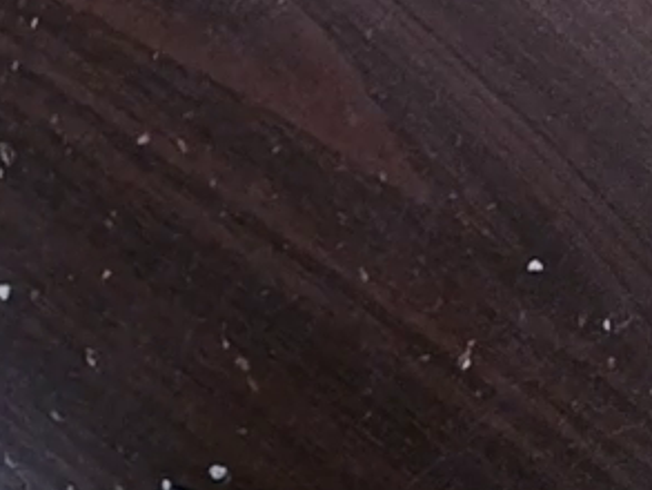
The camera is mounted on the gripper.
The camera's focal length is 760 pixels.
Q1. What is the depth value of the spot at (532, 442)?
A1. About 6.0 in.

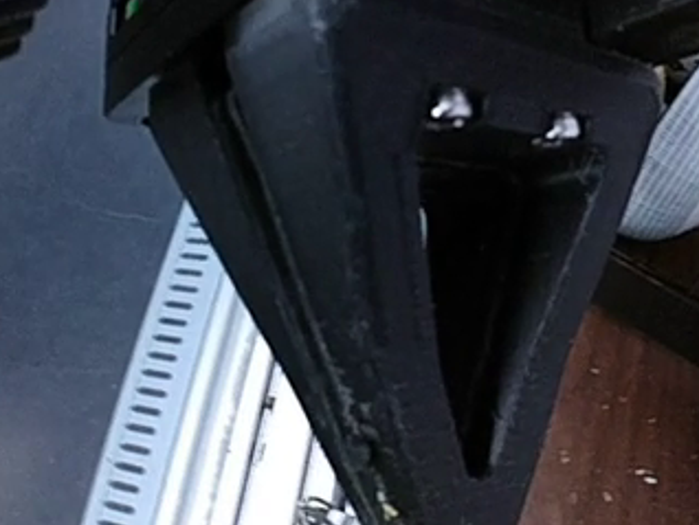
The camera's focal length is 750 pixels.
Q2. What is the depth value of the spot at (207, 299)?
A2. About 16.8 in.

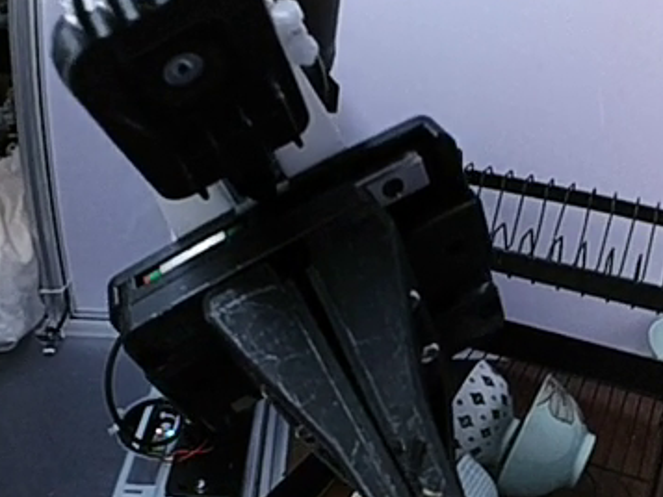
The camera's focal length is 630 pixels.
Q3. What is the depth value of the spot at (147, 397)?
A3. About 25.7 in.

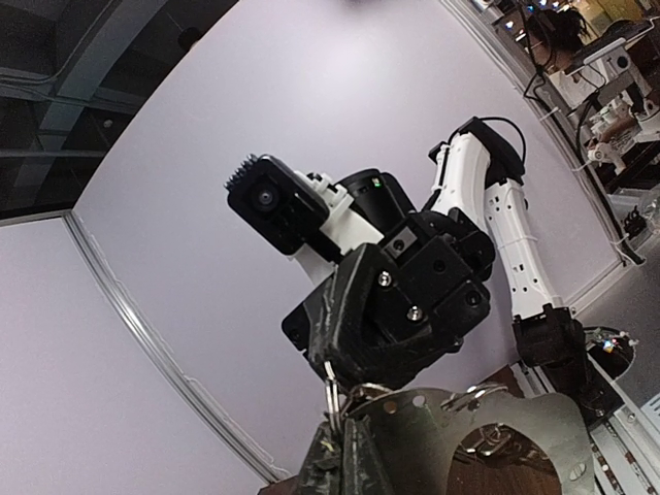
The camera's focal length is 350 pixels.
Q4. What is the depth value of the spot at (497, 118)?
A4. About 21.7 in.

